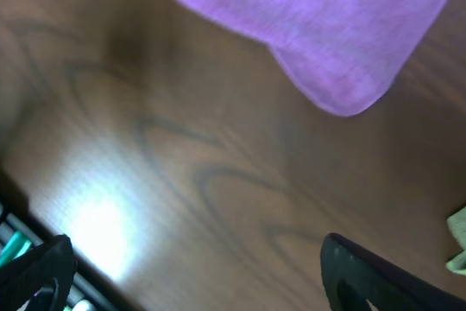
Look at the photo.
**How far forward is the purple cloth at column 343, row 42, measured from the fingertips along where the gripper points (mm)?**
approx. 271 millimetres

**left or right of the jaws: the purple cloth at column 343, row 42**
right

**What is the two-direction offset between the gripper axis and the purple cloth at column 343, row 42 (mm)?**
169 millimetres right, then 55 millimetres up

